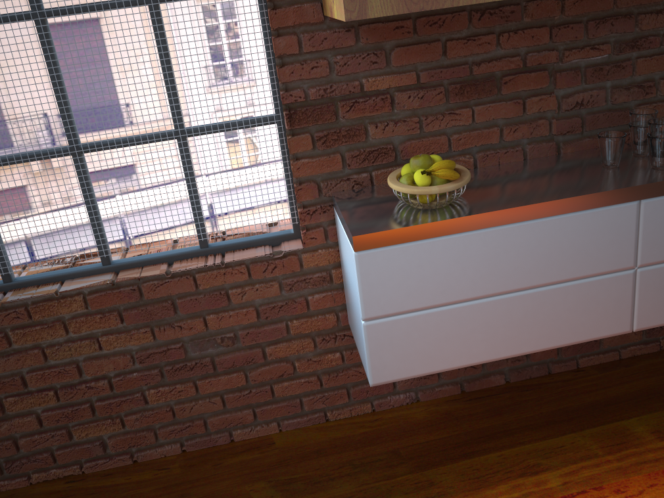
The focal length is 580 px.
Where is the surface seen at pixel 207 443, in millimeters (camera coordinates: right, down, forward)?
(-437, 674, 2129)

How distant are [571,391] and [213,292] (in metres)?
1.32

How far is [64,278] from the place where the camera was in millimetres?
1869

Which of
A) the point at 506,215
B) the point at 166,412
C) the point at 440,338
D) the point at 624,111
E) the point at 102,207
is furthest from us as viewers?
the point at 102,207

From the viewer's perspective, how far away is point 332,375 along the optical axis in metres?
2.10

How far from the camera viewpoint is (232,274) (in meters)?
1.87

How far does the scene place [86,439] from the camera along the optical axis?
2.06 meters

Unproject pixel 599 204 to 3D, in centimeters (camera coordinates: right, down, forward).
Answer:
(73, -12, 158)

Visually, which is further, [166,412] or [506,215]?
[166,412]

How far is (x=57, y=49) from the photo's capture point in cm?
458

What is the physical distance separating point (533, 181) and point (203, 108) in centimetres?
403

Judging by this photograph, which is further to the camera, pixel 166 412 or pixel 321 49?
pixel 166 412

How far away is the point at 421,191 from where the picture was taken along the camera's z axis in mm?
1545

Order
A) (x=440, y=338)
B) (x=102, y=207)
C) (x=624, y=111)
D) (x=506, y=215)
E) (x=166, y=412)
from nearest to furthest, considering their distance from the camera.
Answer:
(x=506, y=215) → (x=440, y=338) → (x=624, y=111) → (x=166, y=412) → (x=102, y=207)

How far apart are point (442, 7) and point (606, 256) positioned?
0.86 metres

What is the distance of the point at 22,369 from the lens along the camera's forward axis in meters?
1.91

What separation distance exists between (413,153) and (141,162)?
393 cm

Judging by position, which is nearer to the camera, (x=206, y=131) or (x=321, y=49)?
(x=321, y=49)

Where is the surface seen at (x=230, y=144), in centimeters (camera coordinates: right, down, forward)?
(-96, -98, 536)

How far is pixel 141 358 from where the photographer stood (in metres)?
1.94

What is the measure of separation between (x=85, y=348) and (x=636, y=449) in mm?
1766

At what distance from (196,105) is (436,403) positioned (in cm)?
382

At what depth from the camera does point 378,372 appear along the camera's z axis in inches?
66.7
